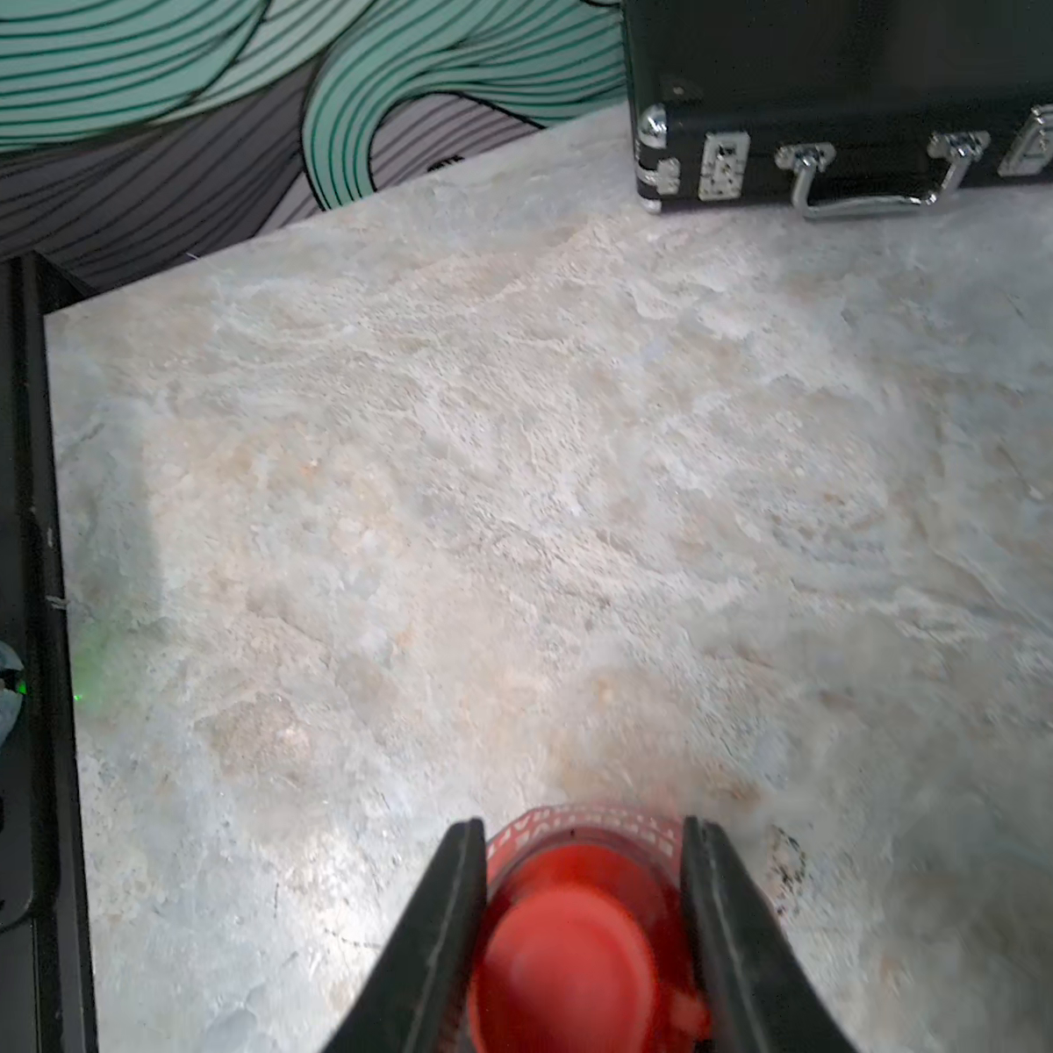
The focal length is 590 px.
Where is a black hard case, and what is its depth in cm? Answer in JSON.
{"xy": [858, 75], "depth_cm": 36.8}
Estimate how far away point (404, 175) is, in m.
0.504
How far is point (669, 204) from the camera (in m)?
0.419
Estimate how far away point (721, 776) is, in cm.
27.1
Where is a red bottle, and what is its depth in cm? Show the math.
Location: (583, 981)
Edges: (481, 929), (684, 929)
Apparent span = 684 - 481 = 203 px
Actual span ≈ 2.7 cm
Depth = focal length · actual span / apparent span = 590 · 2.7 / 203 = 7.8 cm
